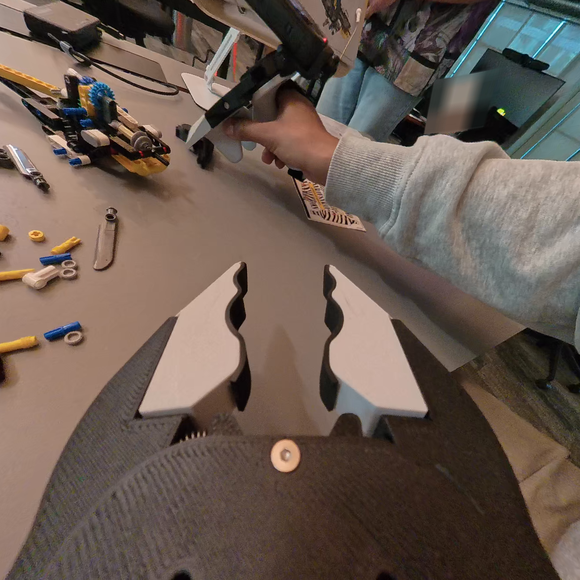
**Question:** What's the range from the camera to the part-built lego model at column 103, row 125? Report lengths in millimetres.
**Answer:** 226 mm

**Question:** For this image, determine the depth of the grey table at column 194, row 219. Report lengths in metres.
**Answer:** 0.246 m

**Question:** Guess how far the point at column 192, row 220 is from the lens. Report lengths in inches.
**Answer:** 9.7 in

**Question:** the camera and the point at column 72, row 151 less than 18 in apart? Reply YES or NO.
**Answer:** YES

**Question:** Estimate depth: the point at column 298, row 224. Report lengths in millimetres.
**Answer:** 320 mm

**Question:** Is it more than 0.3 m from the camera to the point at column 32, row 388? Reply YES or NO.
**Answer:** NO

